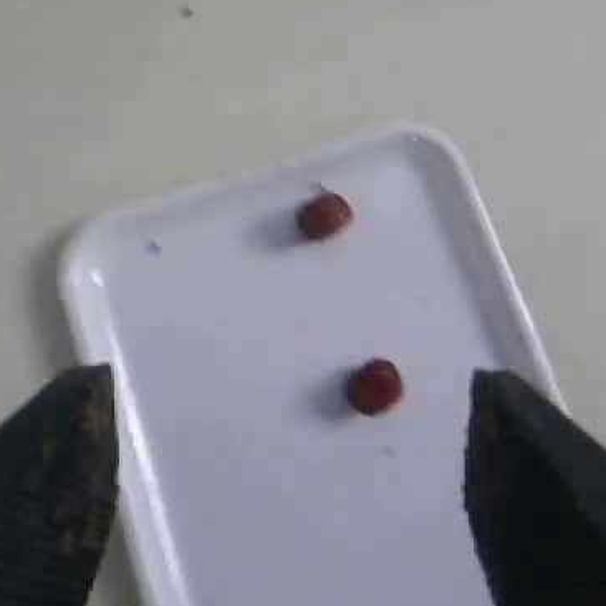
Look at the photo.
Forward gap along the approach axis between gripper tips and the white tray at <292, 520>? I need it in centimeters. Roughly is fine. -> 18
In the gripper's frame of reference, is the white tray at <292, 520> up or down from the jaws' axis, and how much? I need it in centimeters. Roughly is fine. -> down by 18
